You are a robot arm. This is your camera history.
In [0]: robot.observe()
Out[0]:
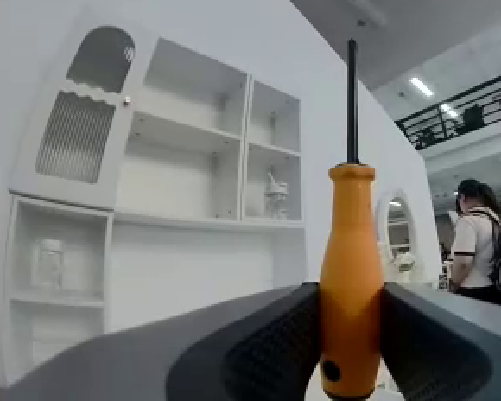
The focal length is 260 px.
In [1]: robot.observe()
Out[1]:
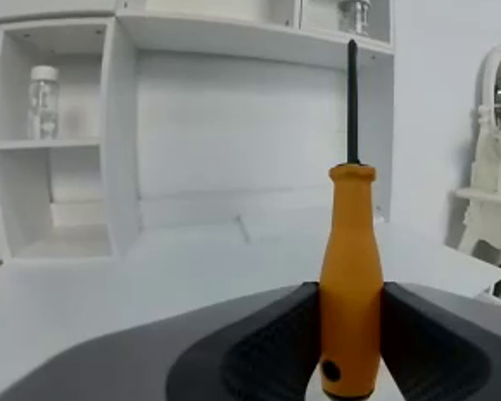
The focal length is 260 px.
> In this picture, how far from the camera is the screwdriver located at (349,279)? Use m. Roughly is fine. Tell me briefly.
Depth: 0.09 m.
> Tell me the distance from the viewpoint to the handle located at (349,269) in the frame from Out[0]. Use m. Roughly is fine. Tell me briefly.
Approximately 0.10 m.
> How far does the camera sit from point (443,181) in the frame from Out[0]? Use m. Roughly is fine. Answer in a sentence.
It's 4.59 m away.
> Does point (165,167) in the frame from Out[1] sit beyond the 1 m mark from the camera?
No.
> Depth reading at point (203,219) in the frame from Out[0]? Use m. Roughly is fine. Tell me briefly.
0.85 m, roughly.
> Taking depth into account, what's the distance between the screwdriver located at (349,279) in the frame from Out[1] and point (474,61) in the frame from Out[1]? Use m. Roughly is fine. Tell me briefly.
About 1.44 m, straight-line.
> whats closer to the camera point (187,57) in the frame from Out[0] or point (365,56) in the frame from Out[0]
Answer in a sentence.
Point (187,57) in the frame from Out[0] is closer to the camera.
